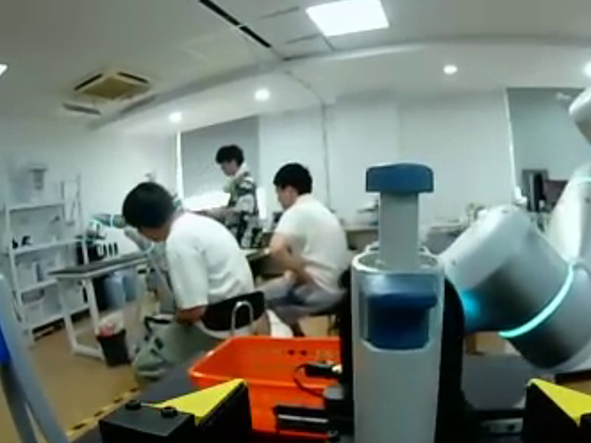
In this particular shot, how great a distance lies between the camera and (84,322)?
4.06m

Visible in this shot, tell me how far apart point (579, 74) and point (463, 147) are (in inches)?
76.25

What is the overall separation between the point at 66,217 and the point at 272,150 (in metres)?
3.22

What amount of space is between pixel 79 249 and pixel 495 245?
17.716 feet

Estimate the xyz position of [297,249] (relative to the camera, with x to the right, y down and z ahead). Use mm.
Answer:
(9, 153, 2111)

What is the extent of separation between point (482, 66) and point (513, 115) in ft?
3.96

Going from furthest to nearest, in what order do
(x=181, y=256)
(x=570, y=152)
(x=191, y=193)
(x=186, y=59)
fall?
(x=191, y=193) → (x=570, y=152) → (x=186, y=59) → (x=181, y=256)

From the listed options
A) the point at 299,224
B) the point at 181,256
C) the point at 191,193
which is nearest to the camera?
the point at 181,256

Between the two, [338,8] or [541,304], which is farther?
[338,8]

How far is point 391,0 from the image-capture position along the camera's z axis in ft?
8.58

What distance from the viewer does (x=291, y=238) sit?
6.918 feet

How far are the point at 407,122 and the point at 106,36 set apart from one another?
3954mm

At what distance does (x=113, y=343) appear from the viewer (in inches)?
104.77

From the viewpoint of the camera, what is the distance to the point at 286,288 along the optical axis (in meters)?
2.20

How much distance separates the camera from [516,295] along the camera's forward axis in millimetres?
281

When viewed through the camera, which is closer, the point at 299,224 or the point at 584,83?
the point at 299,224

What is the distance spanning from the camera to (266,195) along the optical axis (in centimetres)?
591.7

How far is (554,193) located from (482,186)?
1.02 meters

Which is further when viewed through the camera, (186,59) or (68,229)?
(68,229)

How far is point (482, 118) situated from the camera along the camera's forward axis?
4641 mm

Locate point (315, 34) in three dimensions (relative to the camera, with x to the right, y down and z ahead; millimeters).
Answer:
(106, -1747, 3261)

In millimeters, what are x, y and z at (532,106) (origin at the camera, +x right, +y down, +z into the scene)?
(3264, -1727, 4442)

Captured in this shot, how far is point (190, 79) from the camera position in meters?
4.11
